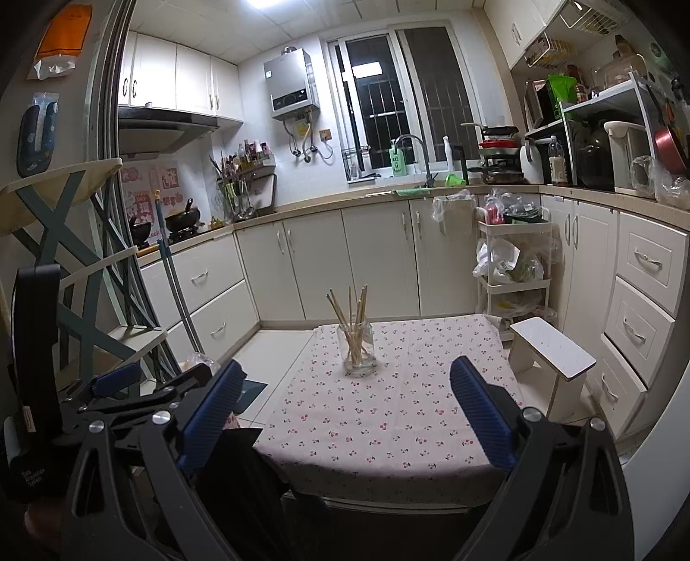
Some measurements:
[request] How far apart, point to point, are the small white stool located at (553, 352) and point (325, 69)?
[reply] 2.28 meters
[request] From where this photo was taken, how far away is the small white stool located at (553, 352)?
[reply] 0.69 meters
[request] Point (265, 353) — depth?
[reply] 1.56 meters
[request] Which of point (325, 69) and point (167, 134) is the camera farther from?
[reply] point (325, 69)
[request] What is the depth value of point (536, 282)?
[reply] 1.01 meters
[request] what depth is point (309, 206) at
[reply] 1.44 meters
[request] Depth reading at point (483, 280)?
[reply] 1.16 meters
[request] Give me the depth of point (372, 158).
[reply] 1.85 meters
